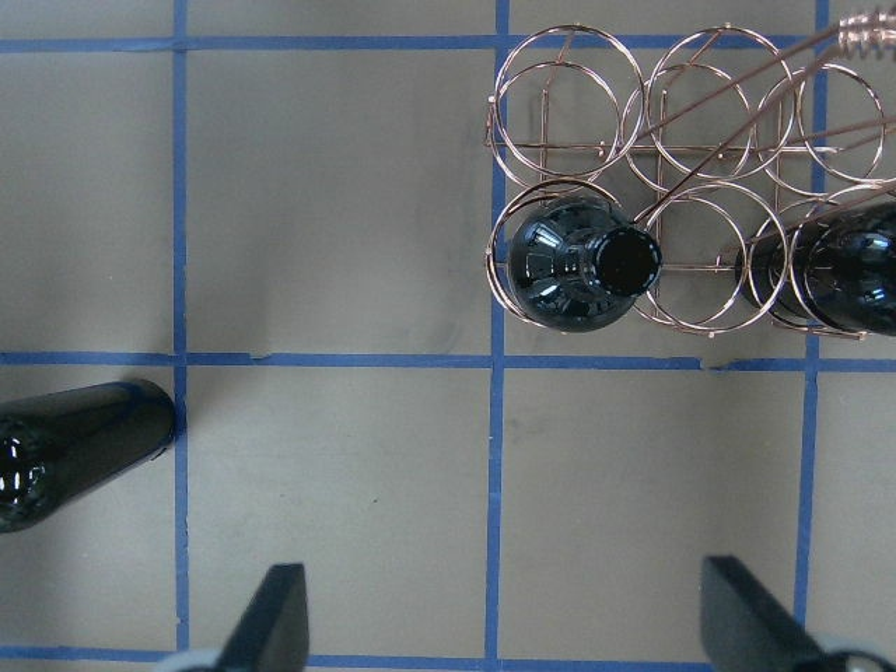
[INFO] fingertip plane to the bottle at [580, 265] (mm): 108
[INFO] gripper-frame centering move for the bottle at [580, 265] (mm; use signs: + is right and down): [40, -78]
